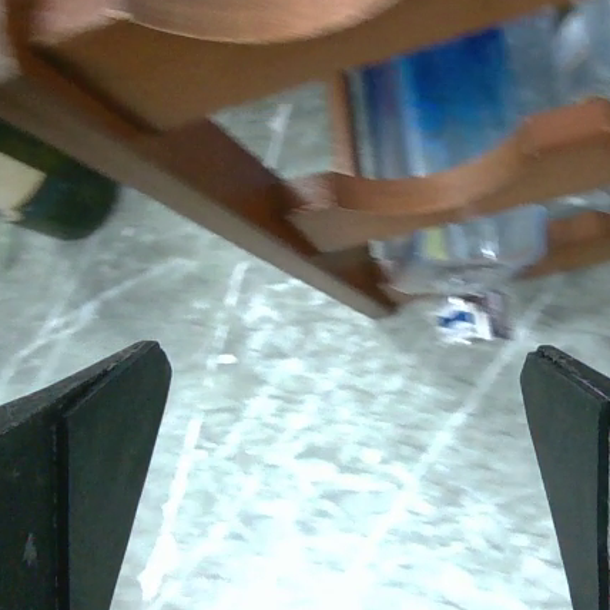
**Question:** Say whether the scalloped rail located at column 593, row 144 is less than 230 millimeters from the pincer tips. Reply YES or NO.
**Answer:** YES

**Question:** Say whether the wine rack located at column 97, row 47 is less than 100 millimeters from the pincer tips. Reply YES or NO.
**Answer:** YES

